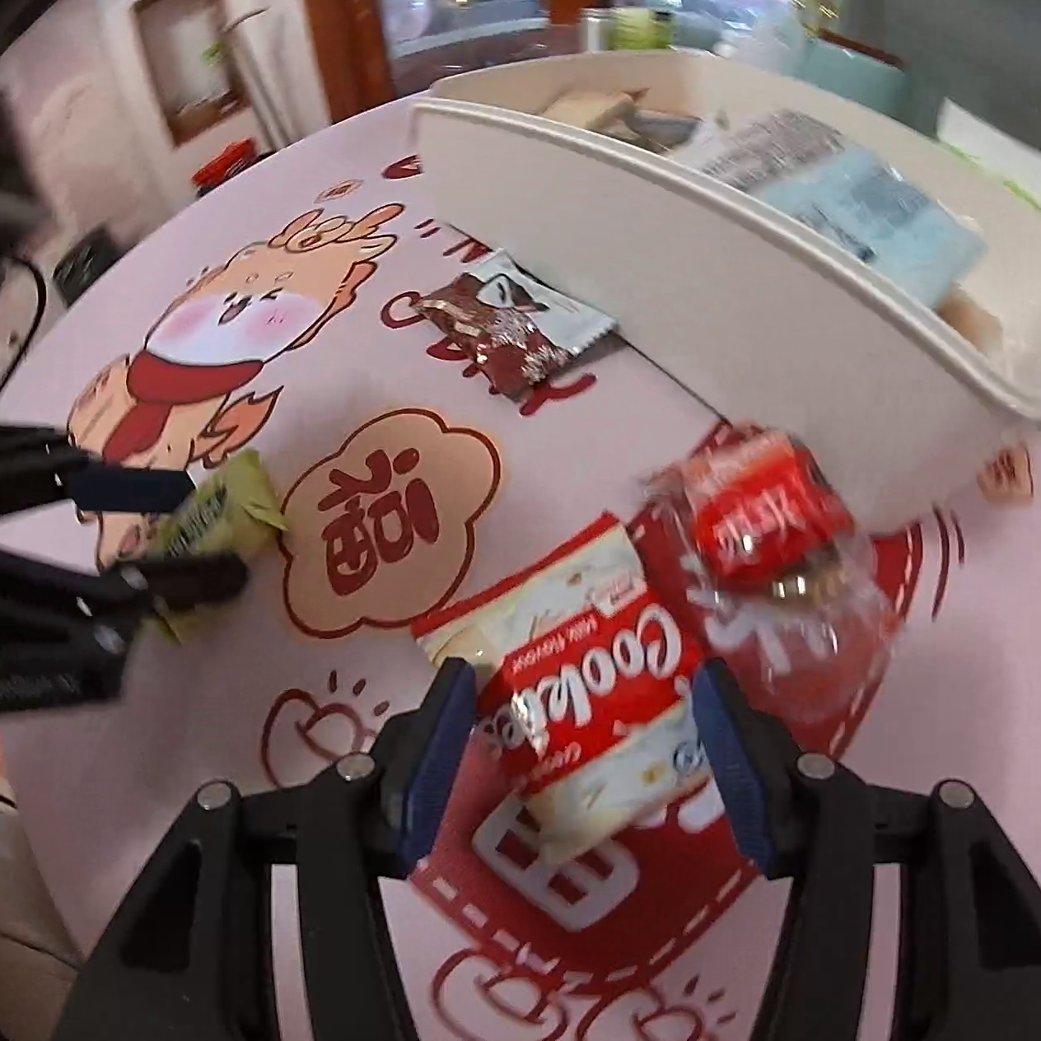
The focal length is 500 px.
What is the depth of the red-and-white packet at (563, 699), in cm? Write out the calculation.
Actual span ≈ 5.7 cm
Endpoints: (489, 743), (683, 631)
Apparent span = √((683 − 489)² + (743 − 631)²) = 224 px
Depth = focal length × actual span ÷ apparent span = 500 × 5.7 ÷ 224 = 12.7 cm
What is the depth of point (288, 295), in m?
0.223
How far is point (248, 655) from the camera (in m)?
0.136
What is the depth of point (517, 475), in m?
0.165
